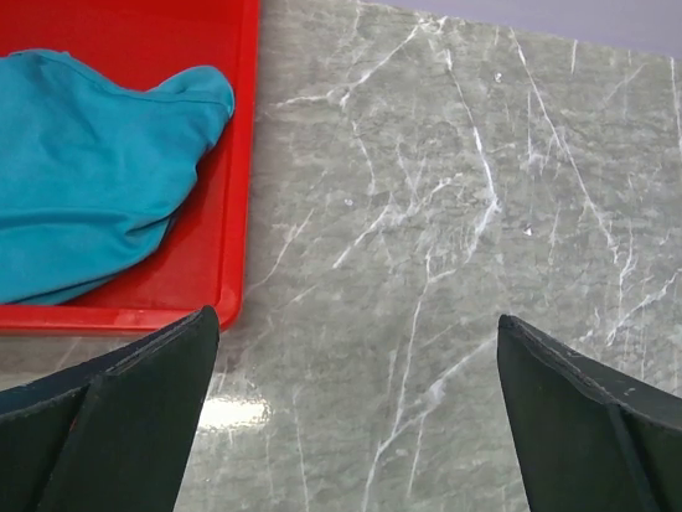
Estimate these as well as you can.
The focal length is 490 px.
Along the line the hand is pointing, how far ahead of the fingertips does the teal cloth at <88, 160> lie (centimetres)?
About 21.0 centimetres, forward only.
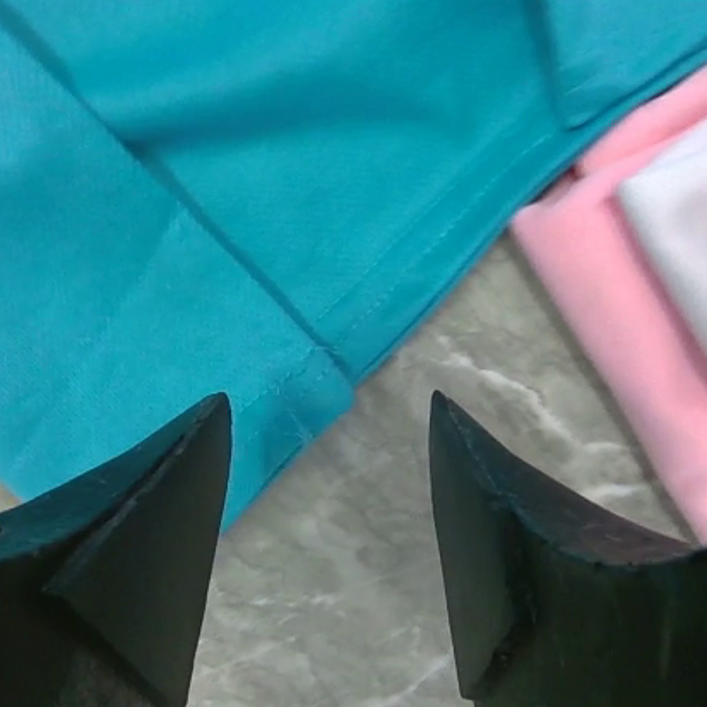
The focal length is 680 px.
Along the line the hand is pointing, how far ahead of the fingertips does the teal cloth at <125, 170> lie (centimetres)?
About 5.4 centimetres, forward only.
